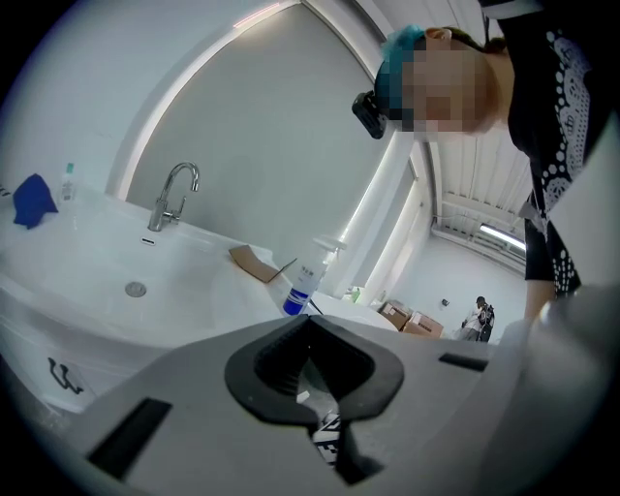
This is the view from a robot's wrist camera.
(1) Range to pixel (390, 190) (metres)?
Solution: About 1.36 m.
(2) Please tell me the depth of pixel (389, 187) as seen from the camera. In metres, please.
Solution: Somewhere near 1.33 m.
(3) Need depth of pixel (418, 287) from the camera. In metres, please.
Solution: The camera is 3.24 m from pixel (418, 287).
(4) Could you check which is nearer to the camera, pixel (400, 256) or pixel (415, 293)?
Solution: It looks like pixel (400, 256) is nearer.
